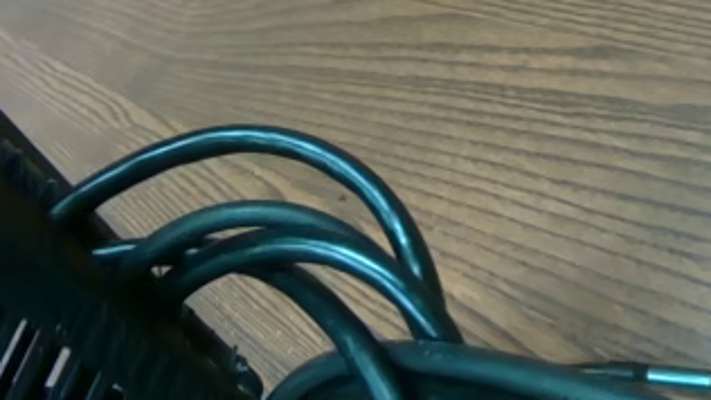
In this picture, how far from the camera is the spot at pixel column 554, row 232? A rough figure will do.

Approx. 28cm.

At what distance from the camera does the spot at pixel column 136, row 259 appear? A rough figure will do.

Approx. 12cm.

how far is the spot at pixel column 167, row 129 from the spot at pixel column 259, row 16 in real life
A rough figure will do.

Approx. 10cm.

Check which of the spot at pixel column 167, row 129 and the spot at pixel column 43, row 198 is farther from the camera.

The spot at pixel column 167, row 129.

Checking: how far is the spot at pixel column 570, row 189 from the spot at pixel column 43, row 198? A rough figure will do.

Approx. 21cm.

